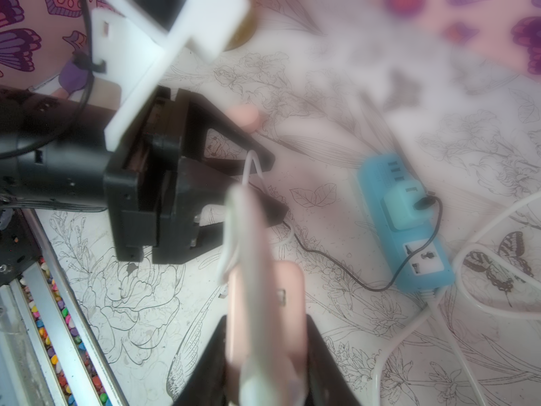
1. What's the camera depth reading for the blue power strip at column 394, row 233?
About 26.7 cm
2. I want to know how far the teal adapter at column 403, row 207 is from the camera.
About 23.7 cm
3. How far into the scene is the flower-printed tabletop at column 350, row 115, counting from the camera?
About 37.0 cm
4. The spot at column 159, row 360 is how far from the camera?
About 26.1 cm
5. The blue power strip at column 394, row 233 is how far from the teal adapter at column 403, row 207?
About 4.3 cm
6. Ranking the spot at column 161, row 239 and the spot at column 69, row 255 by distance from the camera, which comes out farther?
The spot at column 69, row 255
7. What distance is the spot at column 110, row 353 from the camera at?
About 26.6 cm
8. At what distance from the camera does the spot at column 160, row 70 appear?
About 9.6 cm
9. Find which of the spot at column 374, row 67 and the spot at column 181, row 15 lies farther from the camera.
The spot at column 374, row 67
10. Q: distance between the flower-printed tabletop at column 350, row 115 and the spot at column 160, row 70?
About 33.5 cm
